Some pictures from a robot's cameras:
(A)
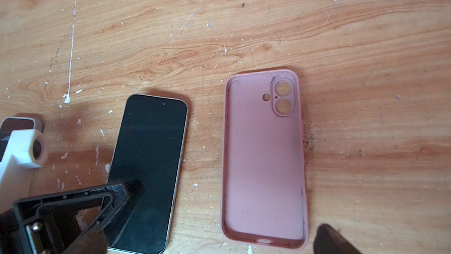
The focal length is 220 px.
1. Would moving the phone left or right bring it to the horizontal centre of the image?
right
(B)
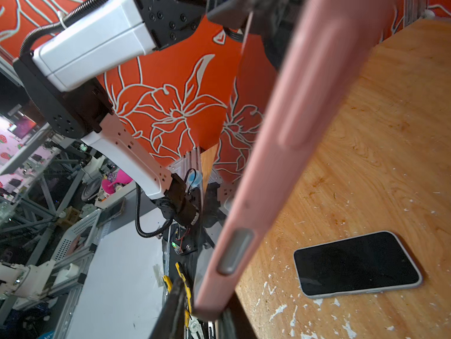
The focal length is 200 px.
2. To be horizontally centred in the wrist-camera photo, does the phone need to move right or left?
left
